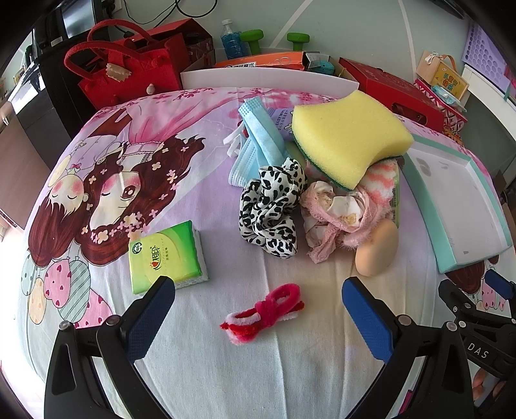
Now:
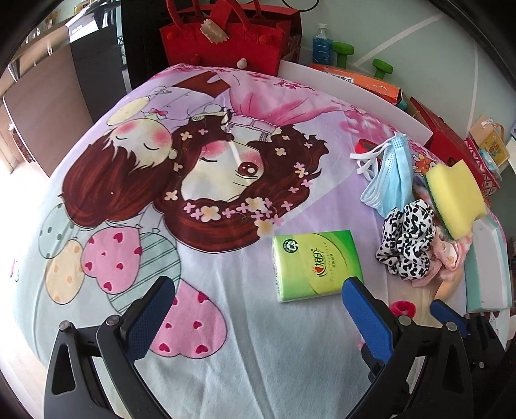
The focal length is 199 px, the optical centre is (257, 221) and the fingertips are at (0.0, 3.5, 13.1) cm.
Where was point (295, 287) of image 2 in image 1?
[139, 283]
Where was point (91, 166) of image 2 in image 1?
[40, 223]
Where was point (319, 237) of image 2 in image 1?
[159, 234]
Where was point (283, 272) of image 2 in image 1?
[132, 271]
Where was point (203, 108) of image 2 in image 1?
[107, 149]
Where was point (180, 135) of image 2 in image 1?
[88, 180]
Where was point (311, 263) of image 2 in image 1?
[149, 259]
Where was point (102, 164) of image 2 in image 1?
[46, 219]
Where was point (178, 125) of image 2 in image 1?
[87, 172]
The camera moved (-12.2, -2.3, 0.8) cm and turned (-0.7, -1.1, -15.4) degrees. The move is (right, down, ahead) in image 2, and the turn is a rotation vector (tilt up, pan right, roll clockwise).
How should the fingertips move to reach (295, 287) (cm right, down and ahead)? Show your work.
Match in image 1: (139, 283)
Lens distortion: too large to triangulate
Depth: about 12.3 cm
Right of the camera: about 2.5 cm
Down from the camera: about 4.3 cm
From the fingertips = (right, down, depth) - fingertips = (2.5, 4.3, 12.3) - (0.0, 3.5, 13.1) = (2.5, 0.8, -0.8) cm
If I closed now, would that point be between the fingertips? maybe
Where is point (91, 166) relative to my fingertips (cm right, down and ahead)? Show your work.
Match in image 1: (40, 223)
Lens distortion: too large to triangulate
Depth: about 15.6 cm
Right of the camera: about -18.4 cm
Down from the camera: about -6.2 cm
From the fingertips = (right, down, depth) - fingertips = (-18.4, -6.2, 15.6) - (0.0, 3.5, 13.1) = (-18.4, -9.7, 2.5) cm
If I closed now, would that point be between the fingertips? no
